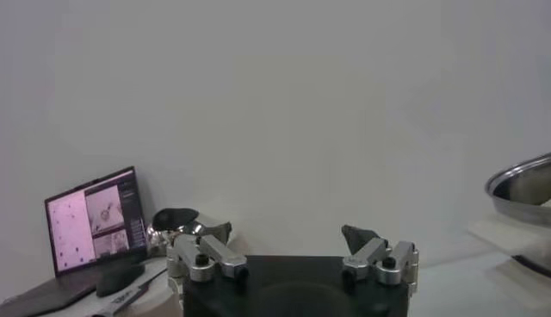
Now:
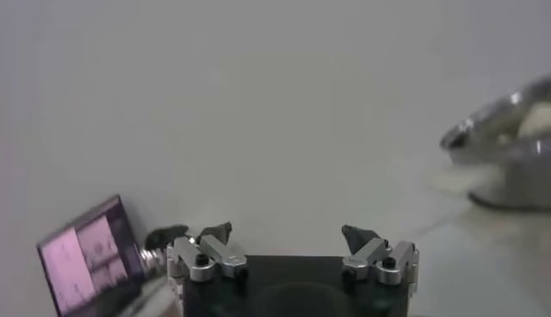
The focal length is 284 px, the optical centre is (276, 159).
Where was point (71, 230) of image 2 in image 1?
[80, 192]
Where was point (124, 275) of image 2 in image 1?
[126, 246]
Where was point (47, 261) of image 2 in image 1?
[52, 218]
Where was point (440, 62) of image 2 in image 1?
[487, 95]
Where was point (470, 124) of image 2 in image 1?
[520, 171]
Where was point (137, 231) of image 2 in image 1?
[146, 205]
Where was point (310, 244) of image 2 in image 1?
[316, 252]
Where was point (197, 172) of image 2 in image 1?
[216, 160]
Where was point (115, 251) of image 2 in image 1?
[121, 221]
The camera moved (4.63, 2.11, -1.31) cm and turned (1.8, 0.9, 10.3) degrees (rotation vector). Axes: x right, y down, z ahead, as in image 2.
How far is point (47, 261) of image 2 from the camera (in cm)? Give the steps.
In image 1: (52, 218)
Lens distortion: small
Without the rotation = (52, 218) rotated by (-1.8, -0.9, -10.3) degrees = (58, 269)
Shift in x = 58 − 47 = 11 px
Pixels from centre = 58 − 276 = -218 px
Depth = (focal length × move right − pixels from centre × move ahead) / shift = (284 × 4.63 − (-218) × (-1.31)) / 11 = (1314.92 − 285.58) / 11 = 1029.34 / 11 = 93.6 cm
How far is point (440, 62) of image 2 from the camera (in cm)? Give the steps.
In image 1: (487, 95)
Lens distortion: small
Without the rotation = (487, 95) rotated by (-1.8, -0.9, -10.3) degrees = (465, 69)
Shift in x = 465 − 440 = 25 px
Pixels from centre = 465 − 276 = 189 px
Depth = (focal length × move right − pixels from centre × move ahead) / shift = (284 × 4.63 − 189 × (-1.31)) / 25 = (1314.92 − (-247.59)) / 25 = 1562.51 / 25 = 62.5 cm
